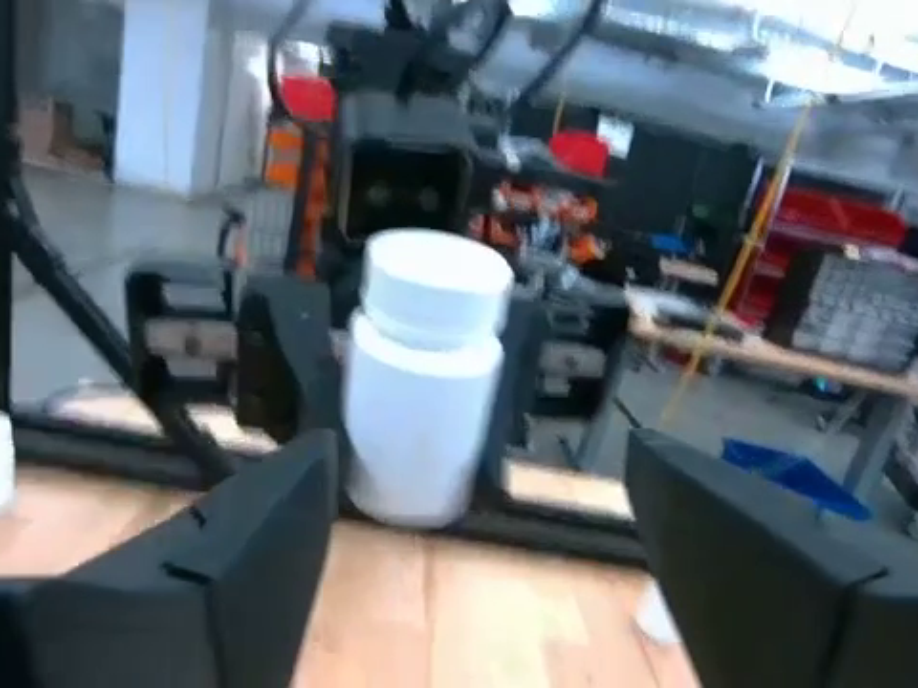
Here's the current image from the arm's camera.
To steer the gripper away from the white cap at [438, 276], which vertical direction in the image is correct? -> down
Is the bottle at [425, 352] more than 9 cm distant from the gripper fingertips along a straight line? True or false? -> false
If the camera-carrying gripper advances 2.3 cm, do the fingertips travel past the point even with the white cap at [438, 276]? True or false? -> false
